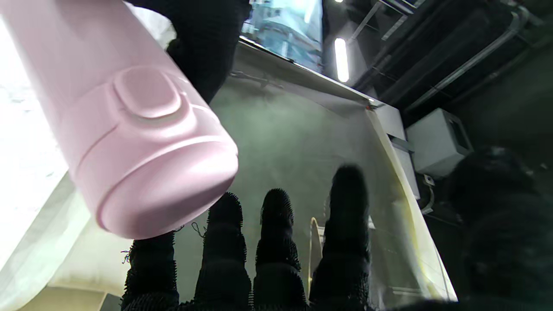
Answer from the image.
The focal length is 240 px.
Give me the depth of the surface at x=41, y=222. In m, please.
0.48m
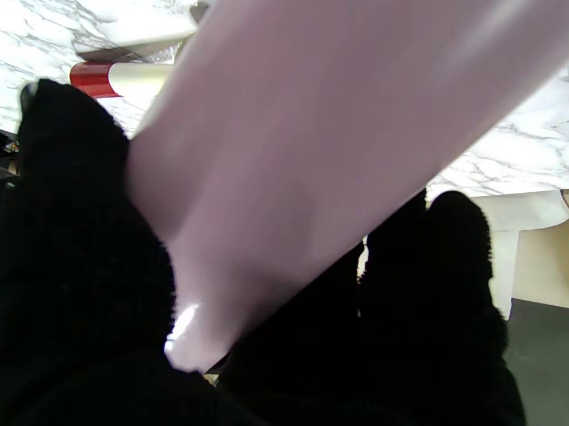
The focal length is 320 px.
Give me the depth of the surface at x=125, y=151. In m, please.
0.09m
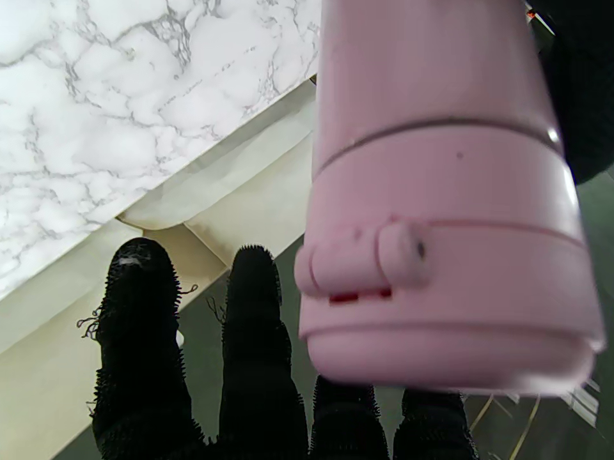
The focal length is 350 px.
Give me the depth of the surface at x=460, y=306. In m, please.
0.06m
